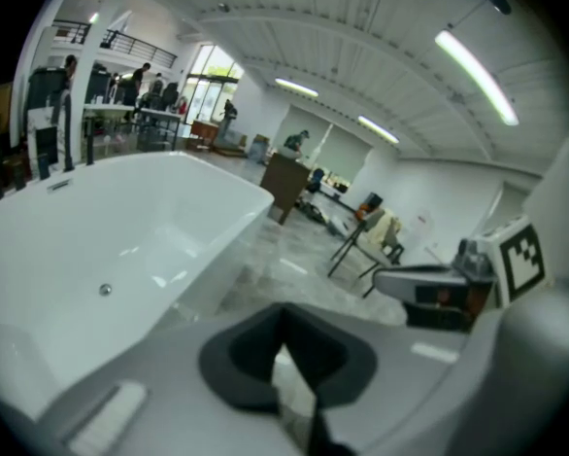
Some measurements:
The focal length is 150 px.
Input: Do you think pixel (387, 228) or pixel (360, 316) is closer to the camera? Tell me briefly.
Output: Going with pixel (360, 316).
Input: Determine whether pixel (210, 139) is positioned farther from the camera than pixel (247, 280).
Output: Yes.
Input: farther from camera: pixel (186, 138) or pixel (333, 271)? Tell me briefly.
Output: Pixel (186, 138), I'd say.
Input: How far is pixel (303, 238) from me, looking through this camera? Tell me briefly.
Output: Maybe 1.76 m.
